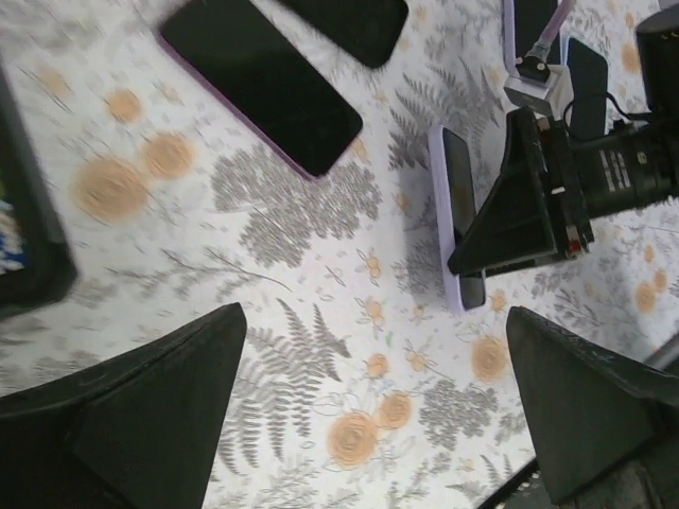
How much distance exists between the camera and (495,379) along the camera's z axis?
40.4 centimetres

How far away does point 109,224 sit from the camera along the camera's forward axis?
0.289m

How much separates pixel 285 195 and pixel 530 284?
258 millimetres

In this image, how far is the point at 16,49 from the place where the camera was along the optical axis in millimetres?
278

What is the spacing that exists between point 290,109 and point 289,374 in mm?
191

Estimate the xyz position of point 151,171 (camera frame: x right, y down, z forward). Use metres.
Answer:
(-0.119, -0.053, 0.302)

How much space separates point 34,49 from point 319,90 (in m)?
0.177

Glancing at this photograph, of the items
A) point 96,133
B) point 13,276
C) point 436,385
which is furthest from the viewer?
point 436,385

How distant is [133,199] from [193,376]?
0.214 meters

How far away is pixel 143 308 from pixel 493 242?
23.5 cm

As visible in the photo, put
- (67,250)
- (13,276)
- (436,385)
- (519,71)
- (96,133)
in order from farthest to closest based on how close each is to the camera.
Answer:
(436,385)
(519,71)
(96,133)
(67,250)
(13,276)

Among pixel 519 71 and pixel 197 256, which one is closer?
pixel 197 256

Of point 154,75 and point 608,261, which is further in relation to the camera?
point 608,261

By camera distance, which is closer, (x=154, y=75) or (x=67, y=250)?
(x=67, y=250)

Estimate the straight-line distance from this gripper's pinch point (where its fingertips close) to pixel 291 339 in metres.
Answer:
0.189

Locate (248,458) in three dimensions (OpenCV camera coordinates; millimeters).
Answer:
(-60, 136, 308)

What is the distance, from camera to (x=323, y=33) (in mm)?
362

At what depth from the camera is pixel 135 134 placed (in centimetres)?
30.0

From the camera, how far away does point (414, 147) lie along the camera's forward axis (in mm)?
392

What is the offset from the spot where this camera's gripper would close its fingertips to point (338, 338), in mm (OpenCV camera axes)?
(-10, 43, 195)

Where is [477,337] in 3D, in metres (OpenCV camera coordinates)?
(0.125, 0.075, 0.400)

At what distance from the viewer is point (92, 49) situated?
29.5cm

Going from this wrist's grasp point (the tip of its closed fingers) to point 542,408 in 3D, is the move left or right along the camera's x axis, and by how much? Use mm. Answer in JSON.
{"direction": "right", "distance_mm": 41}

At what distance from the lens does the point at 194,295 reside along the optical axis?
0.305 meters

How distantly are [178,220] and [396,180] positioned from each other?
0.174 m

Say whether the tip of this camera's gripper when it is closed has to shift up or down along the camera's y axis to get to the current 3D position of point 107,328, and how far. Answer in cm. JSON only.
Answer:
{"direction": "down", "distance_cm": 2.4}

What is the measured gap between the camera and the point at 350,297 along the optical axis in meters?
0.351
